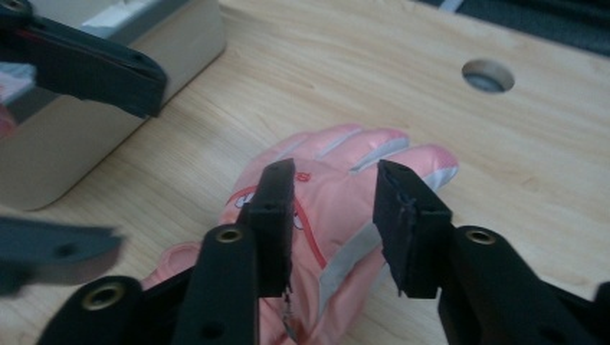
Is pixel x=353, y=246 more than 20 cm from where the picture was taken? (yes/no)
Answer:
No
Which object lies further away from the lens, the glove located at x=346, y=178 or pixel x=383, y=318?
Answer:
Pixel x=383, y=318
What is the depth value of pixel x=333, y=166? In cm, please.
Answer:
15.8 cm
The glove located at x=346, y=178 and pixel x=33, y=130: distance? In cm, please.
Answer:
20.4 cm
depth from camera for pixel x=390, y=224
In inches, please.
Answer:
3.5 in
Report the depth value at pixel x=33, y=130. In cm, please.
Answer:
20.1 cm
